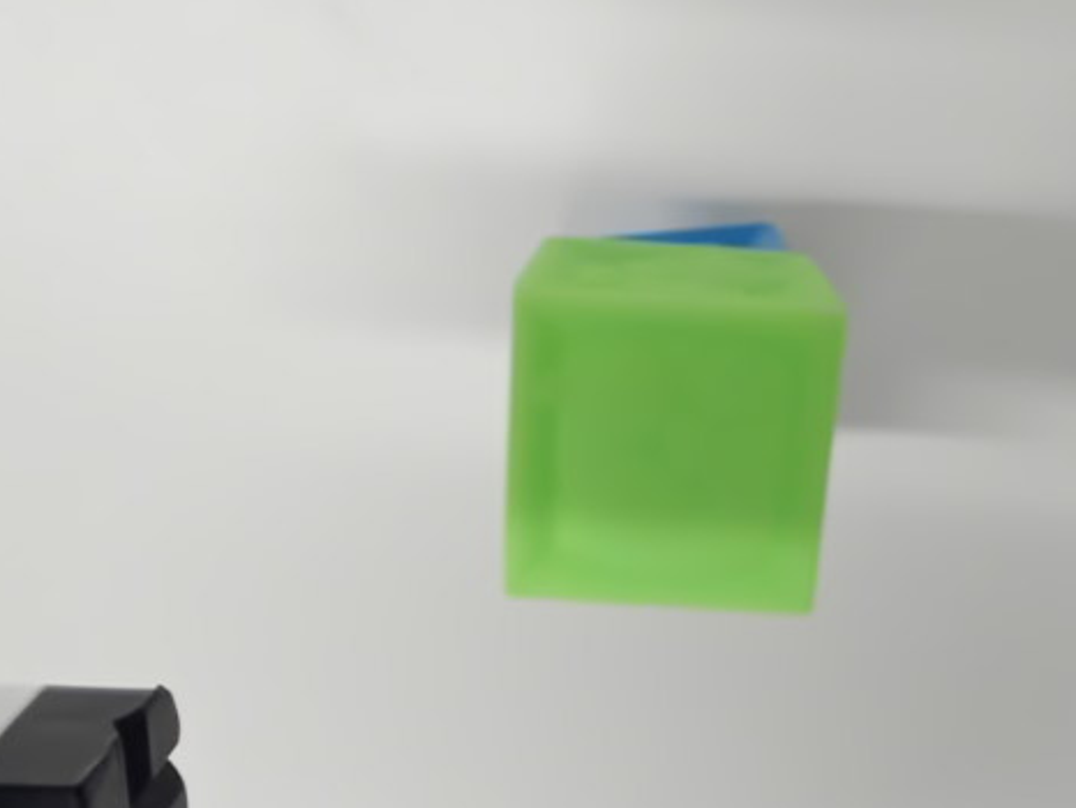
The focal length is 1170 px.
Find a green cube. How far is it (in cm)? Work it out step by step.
Location: (675, 365)
Opposite edges: (510, 414), (833, 434)
Apparent size = sqrt((833 - 510)^2 + (434 - 414)^2) = 324 px
True size: about 5.3 cm
Depth = focal length * true size / apparent size = 1170 * 5.3 / 324 = 19.1 cm
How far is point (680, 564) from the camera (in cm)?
19.7
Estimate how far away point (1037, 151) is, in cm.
27.9
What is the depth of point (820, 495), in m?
0.196
